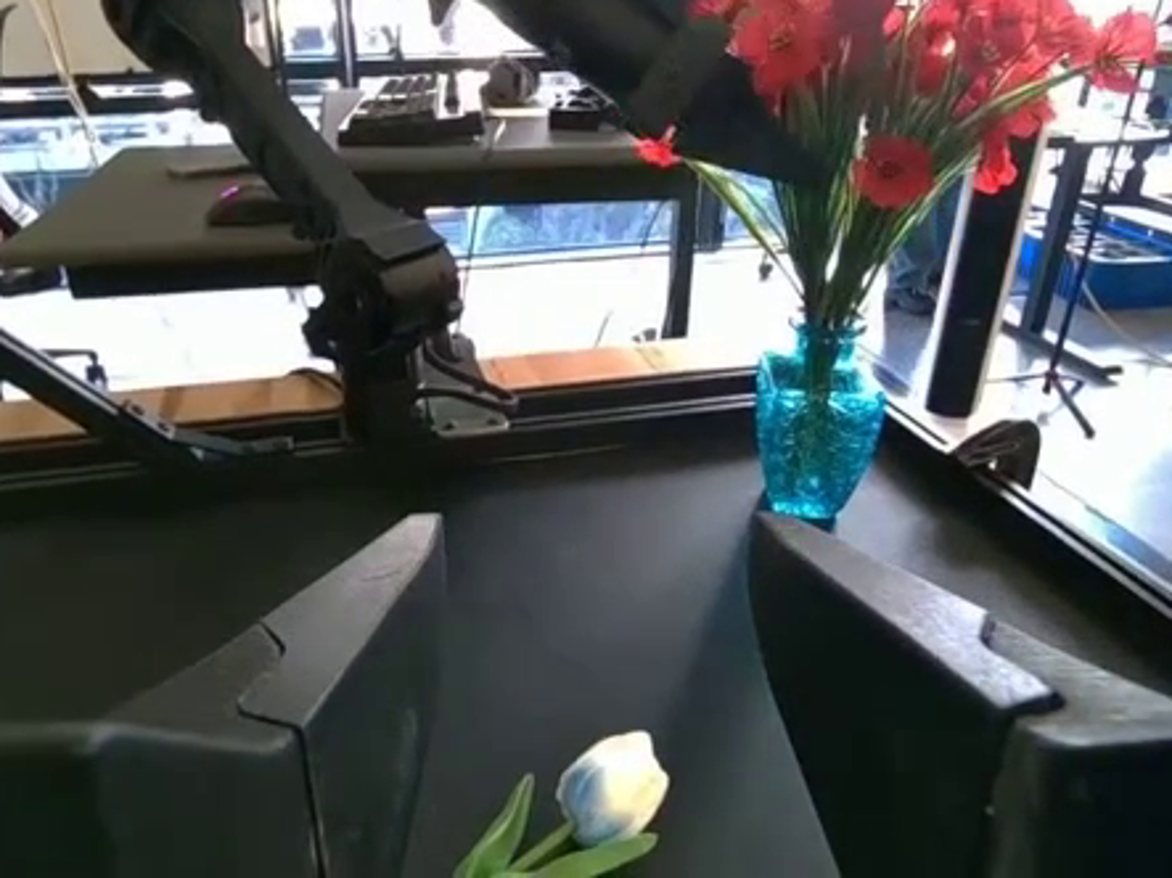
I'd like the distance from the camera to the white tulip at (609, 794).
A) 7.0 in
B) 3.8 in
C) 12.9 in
C
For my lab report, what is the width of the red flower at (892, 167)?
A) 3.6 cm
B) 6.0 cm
A
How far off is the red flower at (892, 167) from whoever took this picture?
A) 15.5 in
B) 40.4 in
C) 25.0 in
A
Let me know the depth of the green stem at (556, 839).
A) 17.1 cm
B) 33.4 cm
B
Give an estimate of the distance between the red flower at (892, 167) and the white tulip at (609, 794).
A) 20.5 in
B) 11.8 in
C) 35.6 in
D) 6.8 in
B
